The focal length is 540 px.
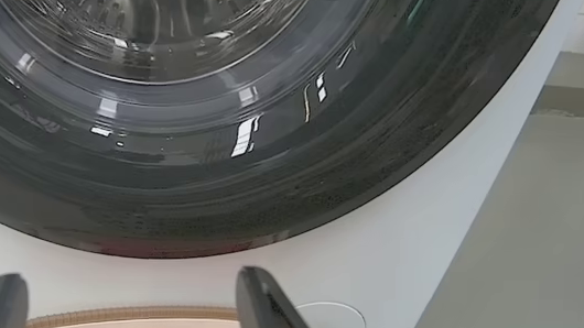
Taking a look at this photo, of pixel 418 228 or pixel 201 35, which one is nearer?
pixel 201 35

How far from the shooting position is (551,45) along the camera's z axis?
425mm

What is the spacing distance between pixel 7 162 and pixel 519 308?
0.663m

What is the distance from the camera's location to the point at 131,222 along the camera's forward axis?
1.230 feet

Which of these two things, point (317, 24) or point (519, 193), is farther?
point (519, 193)

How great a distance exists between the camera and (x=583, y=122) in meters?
1.314

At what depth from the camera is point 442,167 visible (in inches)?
18.23

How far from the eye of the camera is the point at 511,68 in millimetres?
378

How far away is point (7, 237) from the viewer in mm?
390

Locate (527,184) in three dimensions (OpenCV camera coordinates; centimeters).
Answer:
(38.7, 3.7, 104.0)

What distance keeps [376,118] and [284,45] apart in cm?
7.8

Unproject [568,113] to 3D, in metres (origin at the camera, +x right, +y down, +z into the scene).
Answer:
(0.579, -0.105, 1.348)

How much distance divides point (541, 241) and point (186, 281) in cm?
62.7

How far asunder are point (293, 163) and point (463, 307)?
443 mm

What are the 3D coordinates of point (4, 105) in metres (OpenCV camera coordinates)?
(-0.187, -0.040, 0.325)

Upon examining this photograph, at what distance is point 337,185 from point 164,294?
187mm

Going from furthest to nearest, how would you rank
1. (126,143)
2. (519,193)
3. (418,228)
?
(519,193) > (418,228) > (126,143)

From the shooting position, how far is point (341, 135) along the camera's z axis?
385 mm

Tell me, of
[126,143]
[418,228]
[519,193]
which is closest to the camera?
[126,143]

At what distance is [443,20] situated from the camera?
35.9 centimetres

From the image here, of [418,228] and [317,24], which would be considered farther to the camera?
[418,228]

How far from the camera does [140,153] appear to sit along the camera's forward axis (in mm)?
363

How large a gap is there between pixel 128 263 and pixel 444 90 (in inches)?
10.67
